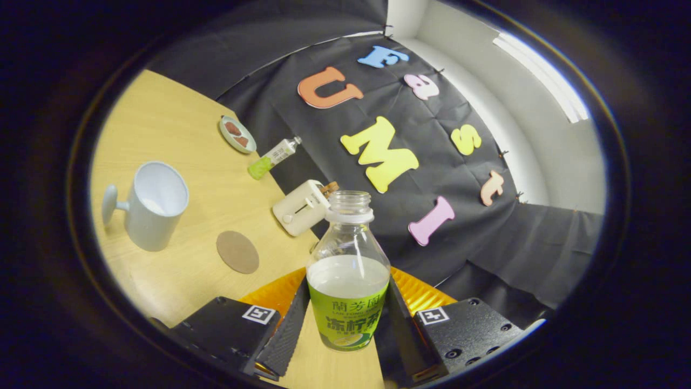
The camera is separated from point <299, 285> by 0.106m.
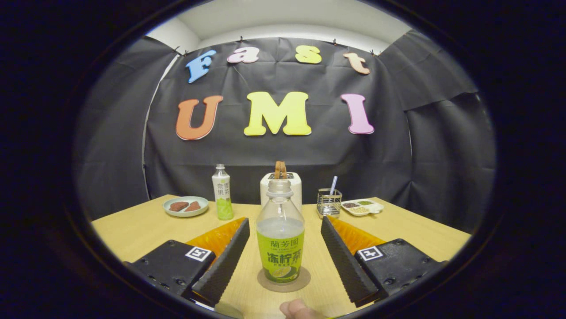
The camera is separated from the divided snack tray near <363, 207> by 0.484m.
